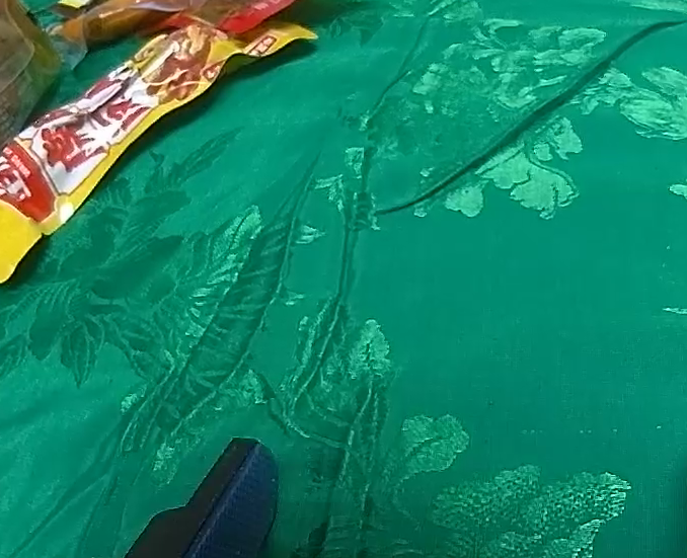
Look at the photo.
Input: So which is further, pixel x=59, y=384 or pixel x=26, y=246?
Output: pixel x=26, y=246
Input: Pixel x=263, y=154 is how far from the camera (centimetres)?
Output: 20.2 cm
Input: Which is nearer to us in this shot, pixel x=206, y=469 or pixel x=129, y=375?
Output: pixel x=206, y=469
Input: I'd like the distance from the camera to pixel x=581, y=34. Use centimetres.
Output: 22.7 cm
